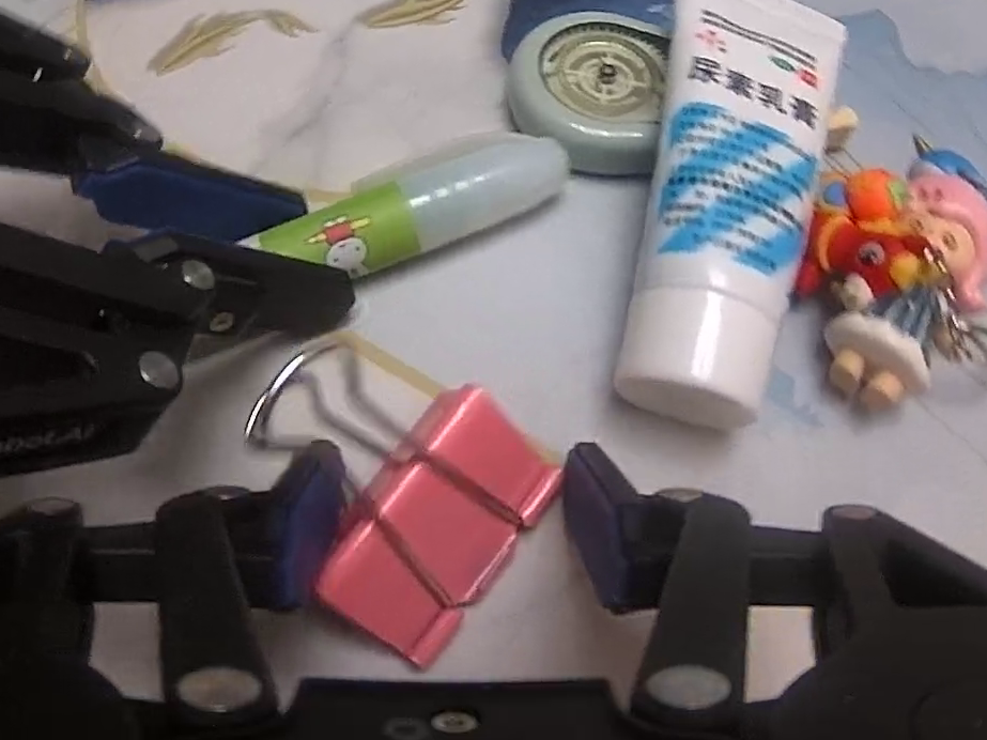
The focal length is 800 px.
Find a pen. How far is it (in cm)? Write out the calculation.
Location: (464, 188)
Endpoints: (392, 168), (425, 252)
Apparent size = √((425 − 392)² + (252 − 168)²) = 90 px
Actual size ≈ 2.2 cm
Depth = focal length × actual size ÷ apparent size = 800 × 2.2 ÷ 90 = 19.6 cm
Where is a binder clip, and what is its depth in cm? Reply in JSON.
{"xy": [429, 536], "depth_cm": 13.4}
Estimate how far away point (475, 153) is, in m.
0.192
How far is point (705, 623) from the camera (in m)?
0.066
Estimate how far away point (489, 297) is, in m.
0.193
